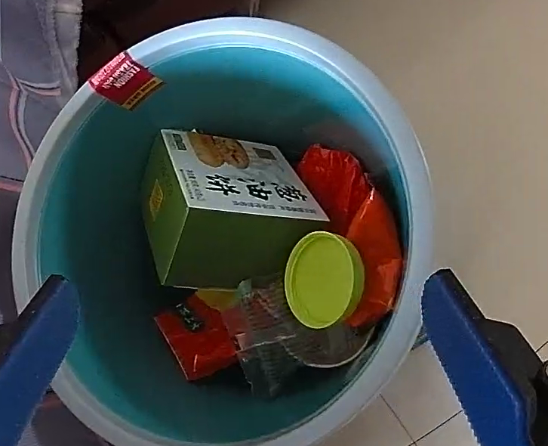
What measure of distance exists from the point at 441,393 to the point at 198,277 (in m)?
0.427

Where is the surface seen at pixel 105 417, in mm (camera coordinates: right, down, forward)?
(-84, 103, 214)

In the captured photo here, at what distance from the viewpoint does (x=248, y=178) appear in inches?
11.87

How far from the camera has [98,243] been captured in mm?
311

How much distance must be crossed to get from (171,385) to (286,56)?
218 mm

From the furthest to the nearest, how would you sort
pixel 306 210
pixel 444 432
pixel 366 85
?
pixel 444 432
pixel 306 210
pixel 366 85

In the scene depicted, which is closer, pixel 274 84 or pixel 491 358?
pixel 491 358

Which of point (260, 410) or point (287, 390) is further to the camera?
point (287, 390)

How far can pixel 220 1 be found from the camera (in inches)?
23.38

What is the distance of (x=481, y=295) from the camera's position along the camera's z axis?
22.21 inches

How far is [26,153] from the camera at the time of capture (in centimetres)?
33.9

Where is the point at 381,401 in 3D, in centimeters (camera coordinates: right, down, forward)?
(14.3, 24.1, 57.9)

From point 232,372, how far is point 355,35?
566 millimetres

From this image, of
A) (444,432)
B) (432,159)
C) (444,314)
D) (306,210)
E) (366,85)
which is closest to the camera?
(444,314)

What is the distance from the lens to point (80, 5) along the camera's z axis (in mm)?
416

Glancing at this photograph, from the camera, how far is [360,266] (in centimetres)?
25.4

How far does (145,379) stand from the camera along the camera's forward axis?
0.916 ft

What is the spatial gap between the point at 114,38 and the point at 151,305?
1.256 feet

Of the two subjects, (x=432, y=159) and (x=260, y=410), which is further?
(x=432, y=159)

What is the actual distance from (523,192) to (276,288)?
1.447 ft

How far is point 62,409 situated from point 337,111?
256 mm

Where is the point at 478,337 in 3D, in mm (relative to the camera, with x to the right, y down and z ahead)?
(42, 25, 89)

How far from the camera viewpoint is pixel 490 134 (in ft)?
1.953
